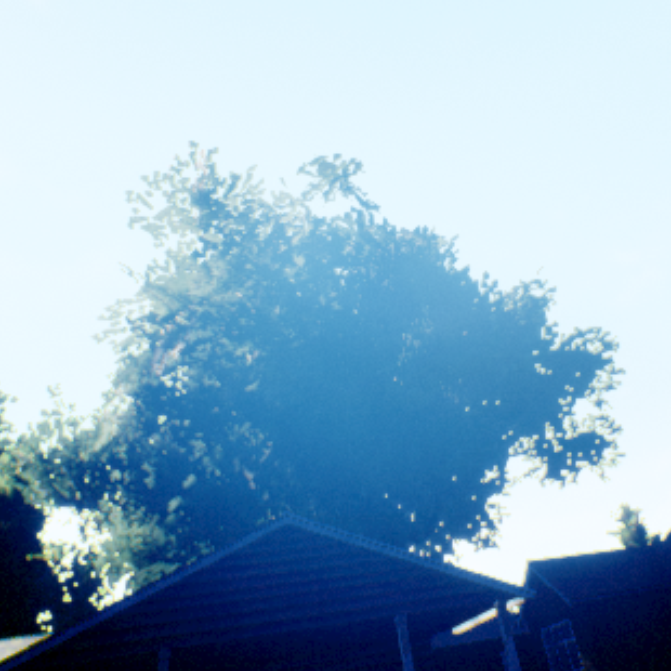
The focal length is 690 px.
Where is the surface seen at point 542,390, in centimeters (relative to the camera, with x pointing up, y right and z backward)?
(-314, 1234, -4078)

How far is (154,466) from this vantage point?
30828mm

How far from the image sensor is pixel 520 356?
1491 inches

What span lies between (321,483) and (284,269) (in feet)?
35.9

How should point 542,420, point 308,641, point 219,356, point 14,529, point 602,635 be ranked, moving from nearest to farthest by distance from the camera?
point 308,641
point 219,356
point 602,635
point 542,420
point 14,529

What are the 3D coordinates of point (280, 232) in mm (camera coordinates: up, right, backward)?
(5070, -2540, -33503)

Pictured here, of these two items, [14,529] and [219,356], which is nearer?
[219,356]

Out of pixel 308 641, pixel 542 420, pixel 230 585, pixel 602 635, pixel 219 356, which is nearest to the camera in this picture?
pixel 230 585

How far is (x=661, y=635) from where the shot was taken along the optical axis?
32894 mm

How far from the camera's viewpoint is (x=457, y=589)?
16.9 m

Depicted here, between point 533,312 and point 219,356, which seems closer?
point 219,356

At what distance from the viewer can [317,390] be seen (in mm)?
35392

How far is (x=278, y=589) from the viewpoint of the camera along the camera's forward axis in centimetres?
1599

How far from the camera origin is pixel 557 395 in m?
38.9

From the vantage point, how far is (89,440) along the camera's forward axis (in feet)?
106

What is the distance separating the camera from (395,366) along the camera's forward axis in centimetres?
3567

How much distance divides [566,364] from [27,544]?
42967mm

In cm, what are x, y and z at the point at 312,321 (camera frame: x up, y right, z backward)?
(87, -102, -3652)

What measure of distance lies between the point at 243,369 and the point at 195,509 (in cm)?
558

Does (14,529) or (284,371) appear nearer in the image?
(284,371)

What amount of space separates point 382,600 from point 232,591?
3.29m

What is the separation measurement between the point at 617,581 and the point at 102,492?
24.3 m

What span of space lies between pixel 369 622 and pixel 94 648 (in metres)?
5.68
